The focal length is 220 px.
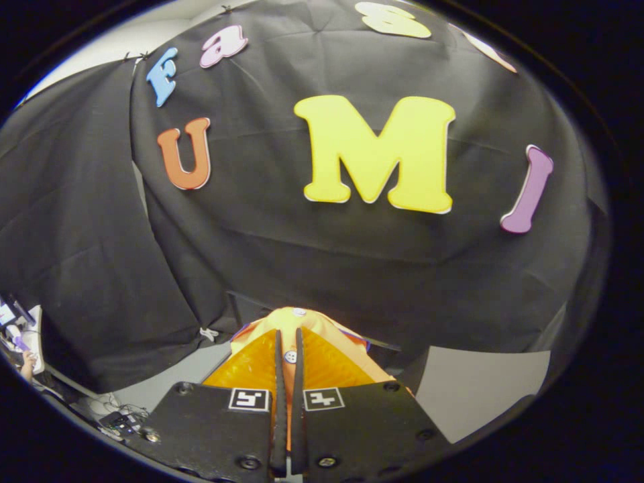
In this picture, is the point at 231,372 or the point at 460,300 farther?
the point at 460,300

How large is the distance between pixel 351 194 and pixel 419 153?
0.206 metres

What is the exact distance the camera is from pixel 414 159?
41.5 cm

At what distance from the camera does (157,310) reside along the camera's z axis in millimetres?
880

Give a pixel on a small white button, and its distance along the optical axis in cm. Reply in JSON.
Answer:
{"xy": [290, 356], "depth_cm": 10.4}

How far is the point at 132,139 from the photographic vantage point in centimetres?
60.2

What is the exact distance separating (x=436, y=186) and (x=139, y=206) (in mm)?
1146

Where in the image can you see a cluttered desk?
[7,318]

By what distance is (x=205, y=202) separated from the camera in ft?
2.301

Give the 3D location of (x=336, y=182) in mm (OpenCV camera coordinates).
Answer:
(38, -165, 509)

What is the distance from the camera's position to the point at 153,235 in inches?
32.11

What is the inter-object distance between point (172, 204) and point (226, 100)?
0.555 metres

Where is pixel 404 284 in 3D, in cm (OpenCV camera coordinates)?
(24.7, 14.4, 59.7)

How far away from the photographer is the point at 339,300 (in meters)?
0.699

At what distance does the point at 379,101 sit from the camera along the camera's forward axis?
0.363 m

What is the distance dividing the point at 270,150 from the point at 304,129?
0.388ft

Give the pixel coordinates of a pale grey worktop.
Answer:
(480, 383)

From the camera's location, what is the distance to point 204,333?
1.151 meters

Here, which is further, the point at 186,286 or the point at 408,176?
the point at 186,286

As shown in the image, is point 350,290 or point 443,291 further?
point 350,290
